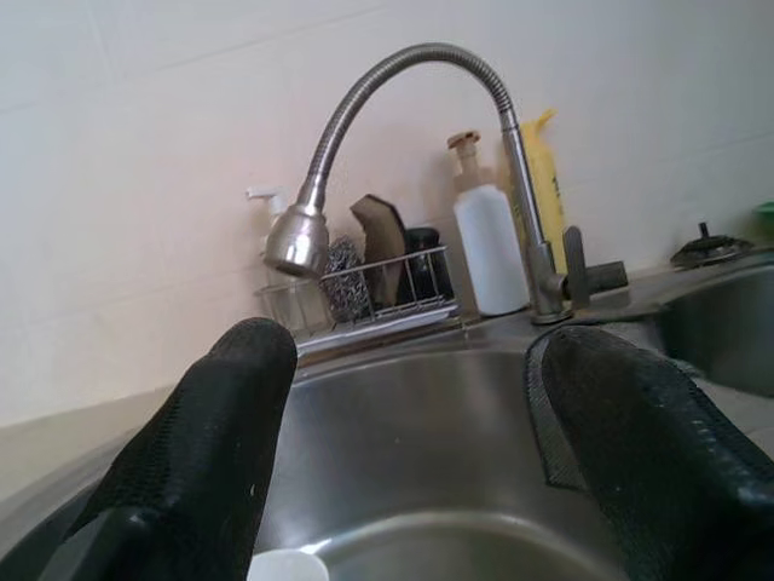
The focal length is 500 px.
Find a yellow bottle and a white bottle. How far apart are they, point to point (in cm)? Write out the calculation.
Yellow bottle: at (538, 151), depth ≈ 52.4 cm
White bottle: at (481, 208), depth ≈ 49.9 cm
Offset in the image plane ≈ 9.2 cm
Depth offset = 52.4 - 49.9 = 2.5 cm
Distance = sqrt(offset in the image plane^2 + depth offset^2) = sqrt(9.2^2 + 2.5^2) = 9.5 cm
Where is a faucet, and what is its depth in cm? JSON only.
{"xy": [296, 245], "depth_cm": 30.4}
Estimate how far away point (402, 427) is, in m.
0.445
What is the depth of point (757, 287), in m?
0.440
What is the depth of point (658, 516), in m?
0.066
